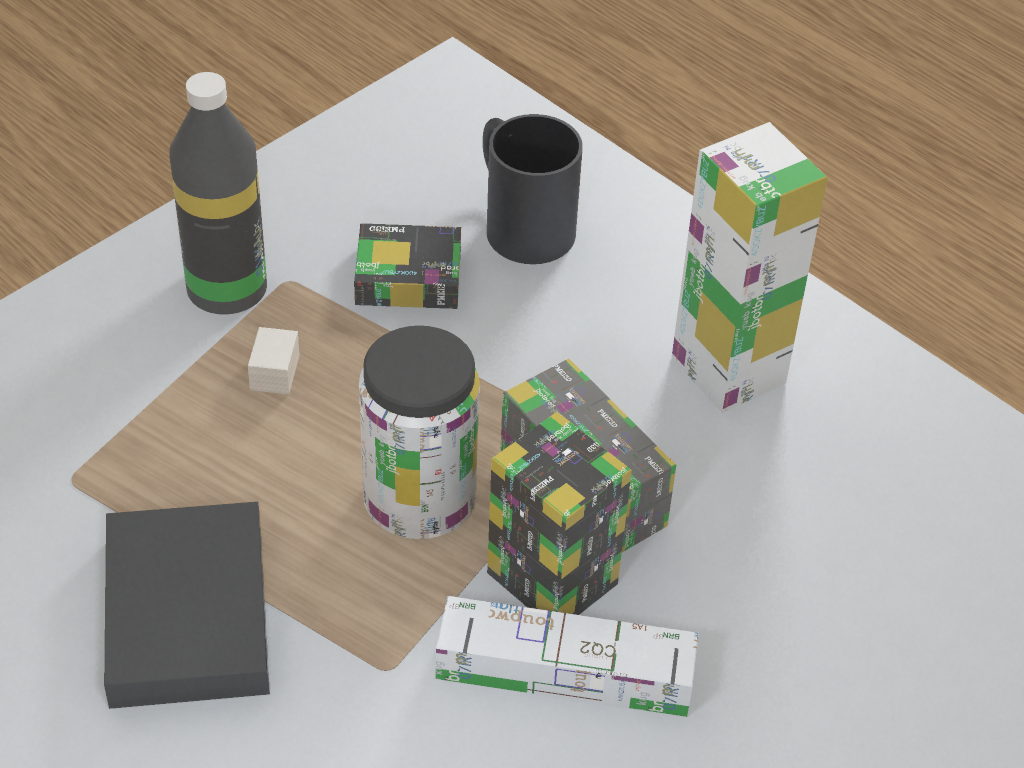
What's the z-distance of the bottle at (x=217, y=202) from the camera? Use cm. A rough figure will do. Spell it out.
One hundred fifty-four centimetres
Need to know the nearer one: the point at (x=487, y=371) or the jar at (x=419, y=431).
The jar at (x=419, y=431)
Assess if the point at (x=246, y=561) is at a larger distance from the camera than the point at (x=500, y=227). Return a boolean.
False
